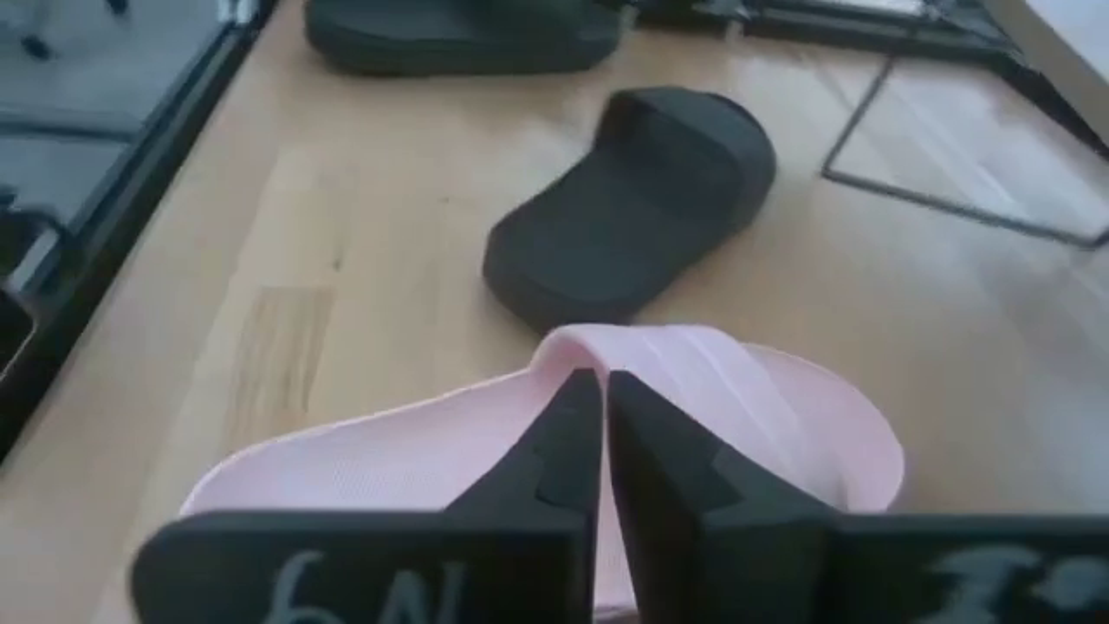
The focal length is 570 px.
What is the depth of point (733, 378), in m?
0.194
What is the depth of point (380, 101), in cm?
37.5
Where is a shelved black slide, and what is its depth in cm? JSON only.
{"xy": [664, 191], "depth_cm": 29.6}
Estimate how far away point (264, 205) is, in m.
0.294
